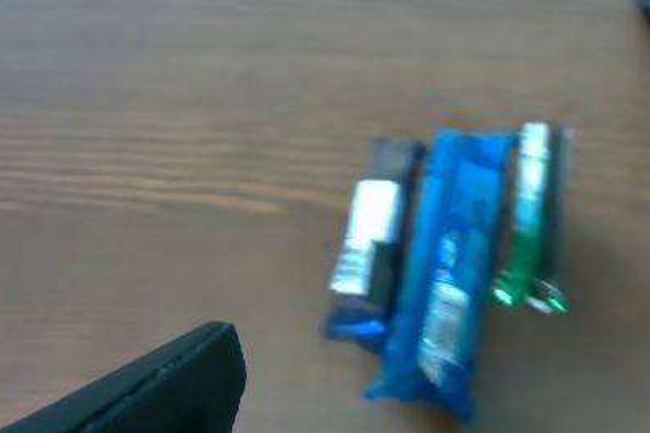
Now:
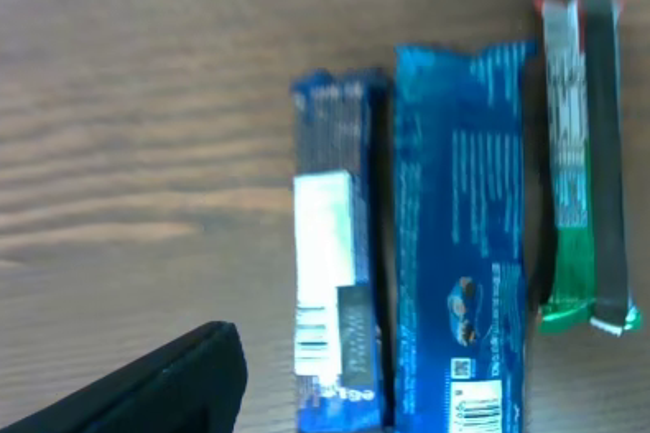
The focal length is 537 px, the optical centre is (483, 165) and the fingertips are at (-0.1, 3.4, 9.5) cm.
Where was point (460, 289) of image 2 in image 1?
[449, 236]
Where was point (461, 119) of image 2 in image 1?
[467, 158]
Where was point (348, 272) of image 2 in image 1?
[381, 233]
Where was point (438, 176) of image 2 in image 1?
[448, 183]
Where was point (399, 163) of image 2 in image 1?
[426, 178]
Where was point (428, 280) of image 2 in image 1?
[432, 232]
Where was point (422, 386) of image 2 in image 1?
[416, 286]
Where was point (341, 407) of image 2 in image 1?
[358, 314]
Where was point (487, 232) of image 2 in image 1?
[472, 211]
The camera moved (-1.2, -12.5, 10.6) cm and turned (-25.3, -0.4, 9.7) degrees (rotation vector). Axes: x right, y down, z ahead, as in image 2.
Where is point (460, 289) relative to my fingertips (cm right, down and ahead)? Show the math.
Match in image 1: (449, 236)
Lens distortion: small
Without the rotation = (449, 236) rotated by (25.3, 0.4, -9.7) degrees = (444, -1)
Shift in y = -1 − 289 = -290 px
Pixels from centre = -1 − 165 = -166 px
Depth = (focal length × move down − pixels from centre × move ahead) ÷ shift = (537 × (-12.5) − (-166) × 10.6) ÷ (-290) = (-6712.5 − (-1759.6)) ÷ (-290) = -4952.9 ÷ (-290) = 17.1 cm
Right of the camera = (x − centre x) × depth ÷ focal length = (460 − 483) × 17.1 ÷ 537 = -0.7 cm
Down from the camera = (y − centre y) × depth ÷ focal length = (289 − 165) × 17.1 ÷ 537 = 3.9 cm
Offset = (right, down, depth) − fingertips = (-0.7, 3.9, 17.1) − (-0.1, 3.4, 9.5) = (-0.6, 0.5, 7.6) cm
Between the fingers? no
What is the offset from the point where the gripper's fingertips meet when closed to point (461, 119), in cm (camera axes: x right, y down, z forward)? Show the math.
Match in image 1: (467, 158)
Lens distortion: small
Without the rotation = (467, 158) rotated by (25.3, 0.4, -9.7) degrees = (446, -93)
Shift in y = -93 − 119 = -212 px
Pixels from centre = -93 − 165 = -258 px
Depth = (focal length × move down − pixels from centre × move ahead) ÷ shift = (537 × (-12.5) − (-258) × 10.6) ÷ (-212) = (-6712.5 − (-2734.8)) ÷ (-212) = -3977.7 ÷ (-212) = 18.8 cm
Right of the camera = (x − centre x) × depth ÷ focal length = (461 − 483) × 18.8 ÷ 537 = -0.8 cm
Down from the camera = (y − centre y) × depth ÷ focal length = (119 − 165) × 18.8 ÷ 537 = -1.6 cm
Offset = (right, down, depth) − fingertips = (-0.8, -1.6, 18.8) − (-0.1, 3.4, 9.5) = (-0.7, -5.0, 9.3) cm
Between the fingers? no
